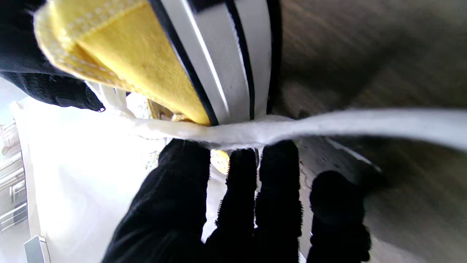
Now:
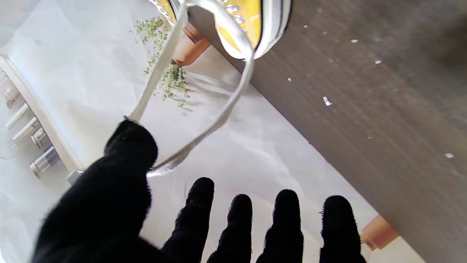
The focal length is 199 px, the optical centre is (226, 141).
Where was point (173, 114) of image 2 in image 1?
hidden
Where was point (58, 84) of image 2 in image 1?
[58, 140]
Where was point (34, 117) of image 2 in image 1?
[22, 167]
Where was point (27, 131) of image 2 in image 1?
[8, 181]
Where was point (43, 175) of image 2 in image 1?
[2, 234]
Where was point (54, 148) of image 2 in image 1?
[26, 206]
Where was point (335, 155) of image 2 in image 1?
out of view
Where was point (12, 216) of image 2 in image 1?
out of view
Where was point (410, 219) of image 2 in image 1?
out of view
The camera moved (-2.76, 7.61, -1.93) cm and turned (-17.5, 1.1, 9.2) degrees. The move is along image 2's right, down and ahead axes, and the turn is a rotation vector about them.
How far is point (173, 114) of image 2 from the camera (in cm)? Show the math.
Match in image 1: hidden, so can't triangulate
Estimated depth ≈ 58.1 cm
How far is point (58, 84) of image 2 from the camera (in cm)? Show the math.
Match in image 1: (58, 140)
Lens distortion: small
Without the rotation = (58, 140) rotated by (17.5, -1.1, -9.2) degrees = (44, 106)
Shift in y = 106 − 84 = 22 px
Pixels from centre = 106 − 141 = -35 px
Depth = (focal length × move down − pixels from centre × move ahead) ÷ shift = (199 × 7.61 − (-35) × (-1.93)) ÷ 22 = (1514.39 − 67.55) ÷ 22 = 1446.84 ÷ 22 = 65.8 cm
